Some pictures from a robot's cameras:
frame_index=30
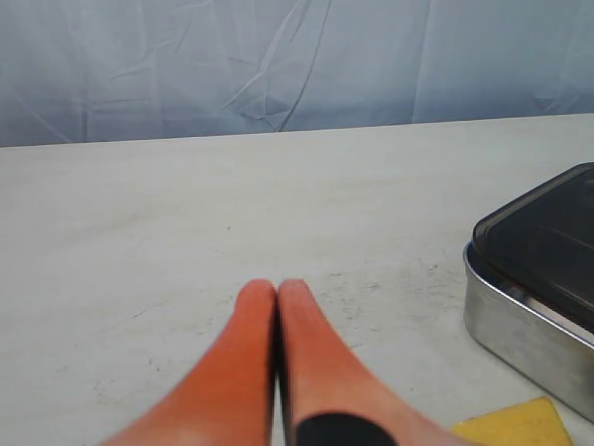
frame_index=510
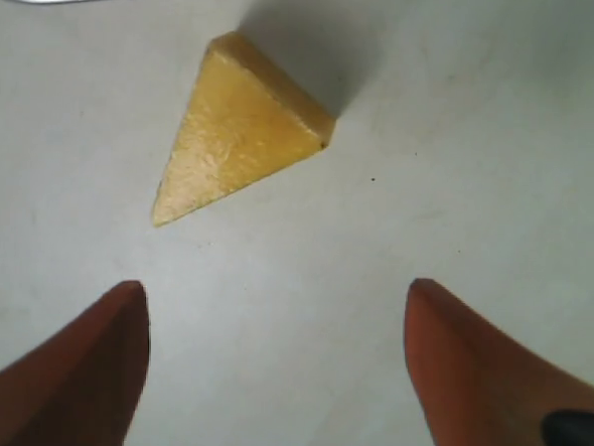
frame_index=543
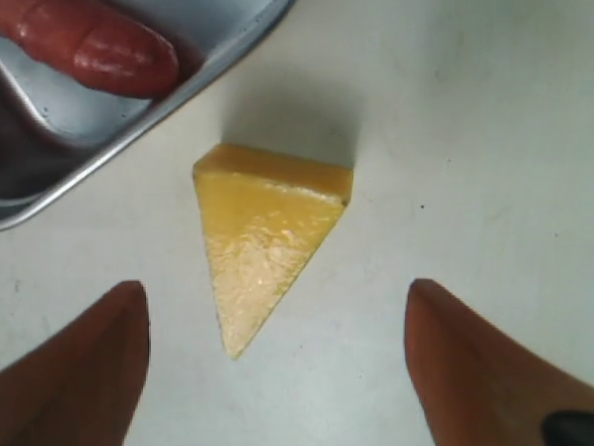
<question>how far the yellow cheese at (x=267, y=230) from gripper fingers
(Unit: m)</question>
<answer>Around 0.036 m to the yellow cheese at (x=267, y=230).</answer>
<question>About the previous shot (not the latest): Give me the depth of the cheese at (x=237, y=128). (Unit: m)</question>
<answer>About 0.157 m.</answer>
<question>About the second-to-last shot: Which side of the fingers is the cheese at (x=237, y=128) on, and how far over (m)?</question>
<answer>0.012 m to the left, roughly.</answer>
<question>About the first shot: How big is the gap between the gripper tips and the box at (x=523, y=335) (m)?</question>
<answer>Approximately 0.256 m.</answer>
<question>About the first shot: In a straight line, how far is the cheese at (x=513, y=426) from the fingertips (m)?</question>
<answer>Estimated at 0.225 m.</answer>
